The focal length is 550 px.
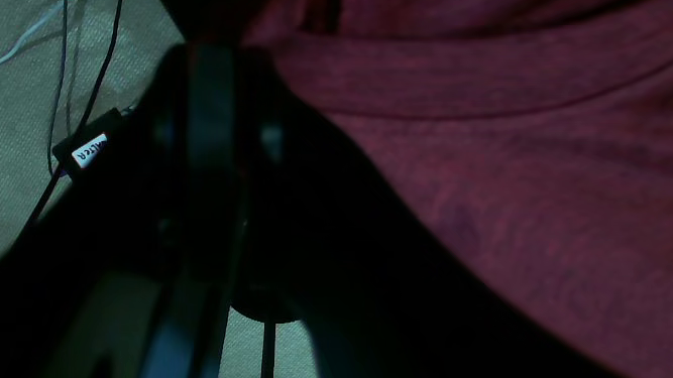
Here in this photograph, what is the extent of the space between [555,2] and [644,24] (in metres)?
0.03

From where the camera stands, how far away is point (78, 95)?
932 mm

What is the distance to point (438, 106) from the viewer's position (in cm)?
18.5

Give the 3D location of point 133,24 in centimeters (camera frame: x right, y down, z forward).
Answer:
(-34.8, -28.3, 88.9)

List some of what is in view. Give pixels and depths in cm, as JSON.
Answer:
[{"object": "maroon fabric", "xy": [590, 99], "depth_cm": 18.8}]

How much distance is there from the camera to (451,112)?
0.19 m

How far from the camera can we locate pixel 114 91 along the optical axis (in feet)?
3.07

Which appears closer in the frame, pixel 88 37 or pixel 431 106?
pixel 431 106

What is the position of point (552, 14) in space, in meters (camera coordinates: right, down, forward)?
(0.064, -0.054, 0.179)

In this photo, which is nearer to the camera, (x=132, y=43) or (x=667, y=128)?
(x=667, y=128)

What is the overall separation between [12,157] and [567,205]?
103.3cm

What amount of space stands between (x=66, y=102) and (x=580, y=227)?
3.076 feet

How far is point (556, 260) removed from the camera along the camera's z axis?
0.722 ft

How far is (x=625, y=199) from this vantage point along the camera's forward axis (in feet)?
0.68

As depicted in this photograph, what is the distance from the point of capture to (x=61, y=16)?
87.0 cm

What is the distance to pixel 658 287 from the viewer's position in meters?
0.23
